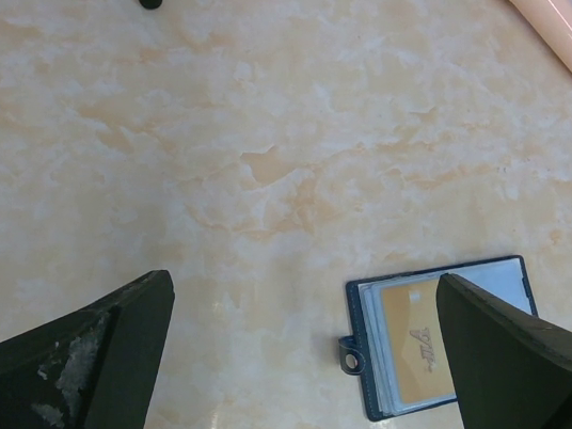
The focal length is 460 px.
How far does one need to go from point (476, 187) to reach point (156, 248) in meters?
0.267

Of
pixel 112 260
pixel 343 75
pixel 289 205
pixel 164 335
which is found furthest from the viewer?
pixel 343 75

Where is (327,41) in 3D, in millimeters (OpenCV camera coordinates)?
(35, -146, 392)

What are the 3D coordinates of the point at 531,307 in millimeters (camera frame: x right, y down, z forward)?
(199, 75, 362)

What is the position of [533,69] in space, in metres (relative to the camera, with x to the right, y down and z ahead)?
(0.234, -0.137, 0.429)

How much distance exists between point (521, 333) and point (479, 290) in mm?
32

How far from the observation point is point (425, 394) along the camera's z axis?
33.3 cm

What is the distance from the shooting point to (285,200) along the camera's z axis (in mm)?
356

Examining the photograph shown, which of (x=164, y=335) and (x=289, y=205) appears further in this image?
(x=289, y=205)

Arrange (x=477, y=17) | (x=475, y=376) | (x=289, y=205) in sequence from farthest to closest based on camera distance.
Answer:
(x=477, y=17)
(x=289, y=205)
(x=475, y=376)

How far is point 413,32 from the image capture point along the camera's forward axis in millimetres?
412

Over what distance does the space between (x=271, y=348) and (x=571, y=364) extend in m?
0.273

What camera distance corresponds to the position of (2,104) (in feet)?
1.086

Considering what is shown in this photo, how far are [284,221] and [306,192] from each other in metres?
0.030

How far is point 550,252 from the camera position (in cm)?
39.3

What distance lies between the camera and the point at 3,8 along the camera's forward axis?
34.5cm

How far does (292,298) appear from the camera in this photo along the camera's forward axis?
13.46 inches

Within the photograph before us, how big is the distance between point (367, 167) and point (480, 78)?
0.145 m

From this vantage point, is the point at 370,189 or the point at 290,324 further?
the point at 370,189

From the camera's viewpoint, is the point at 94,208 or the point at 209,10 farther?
the point at 209,10

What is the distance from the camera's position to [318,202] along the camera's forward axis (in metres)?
0.361

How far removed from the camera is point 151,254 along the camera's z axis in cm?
32.9

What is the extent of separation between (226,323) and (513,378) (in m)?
0.258
